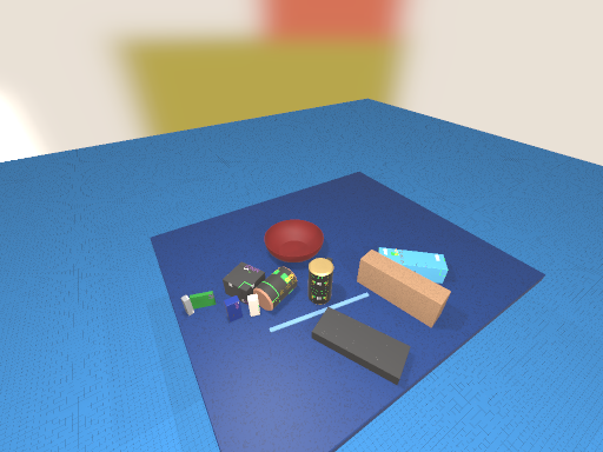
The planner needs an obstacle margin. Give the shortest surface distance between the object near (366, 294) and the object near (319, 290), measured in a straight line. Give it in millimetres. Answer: 12
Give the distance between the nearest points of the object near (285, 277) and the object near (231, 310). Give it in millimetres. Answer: 44
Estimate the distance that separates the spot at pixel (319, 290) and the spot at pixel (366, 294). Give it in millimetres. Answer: 156
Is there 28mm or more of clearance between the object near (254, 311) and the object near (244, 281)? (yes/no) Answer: No.
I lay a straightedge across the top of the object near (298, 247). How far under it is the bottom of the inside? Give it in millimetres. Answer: 60
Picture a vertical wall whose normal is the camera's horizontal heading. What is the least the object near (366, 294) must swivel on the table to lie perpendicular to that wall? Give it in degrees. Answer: 67
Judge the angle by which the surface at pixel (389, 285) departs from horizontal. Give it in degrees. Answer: 90
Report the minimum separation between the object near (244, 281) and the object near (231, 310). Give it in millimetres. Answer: 25
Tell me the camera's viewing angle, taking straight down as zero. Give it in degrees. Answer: 53
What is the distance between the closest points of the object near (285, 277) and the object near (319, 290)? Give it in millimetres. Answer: 32
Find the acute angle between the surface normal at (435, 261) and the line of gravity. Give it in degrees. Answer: 1
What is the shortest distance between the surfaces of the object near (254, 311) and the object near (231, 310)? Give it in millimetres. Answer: 20
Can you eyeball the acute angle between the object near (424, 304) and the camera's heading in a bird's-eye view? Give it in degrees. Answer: 46
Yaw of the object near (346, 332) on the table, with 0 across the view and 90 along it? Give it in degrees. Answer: 32
